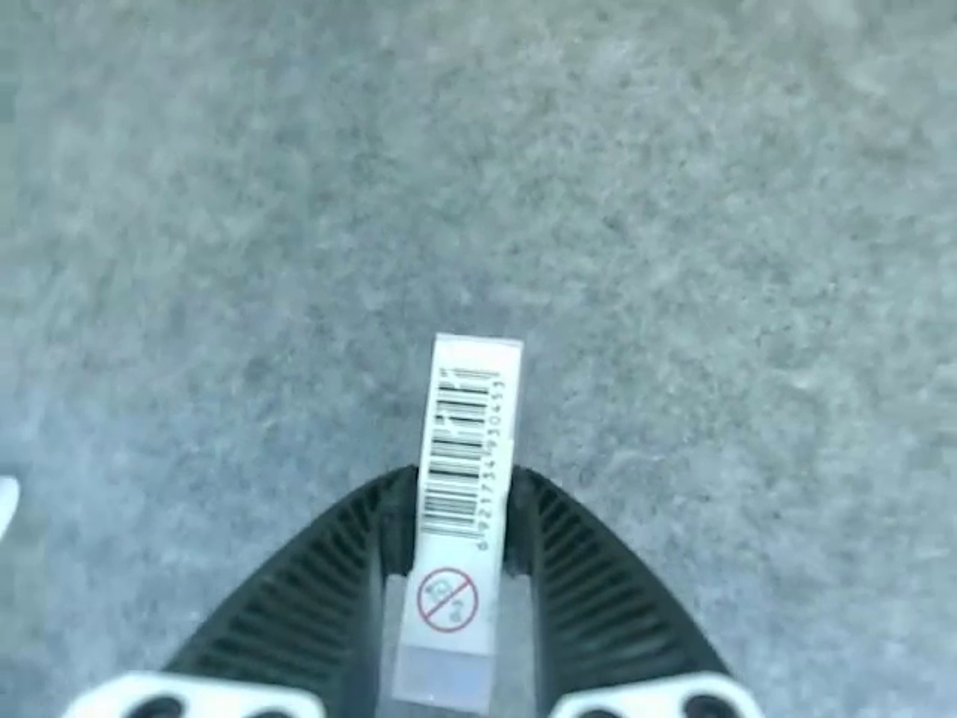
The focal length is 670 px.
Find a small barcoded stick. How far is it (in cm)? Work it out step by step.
Pixel: (476, 434)
Opposite edges: (416, 519), (504, 527)
Span in pixels = √((504 - 416)² + (527 - 519)²) = 88 px
Real span ≈ 1.6 cm
Distance from the camera = focal length · real span / span in pixels = 670 · 1.6 / 88 = 12.2 cm
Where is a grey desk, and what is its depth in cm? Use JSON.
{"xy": [748, 225], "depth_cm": 15.3}
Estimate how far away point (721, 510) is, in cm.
14.5
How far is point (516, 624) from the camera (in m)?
0.149
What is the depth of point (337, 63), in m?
0.176
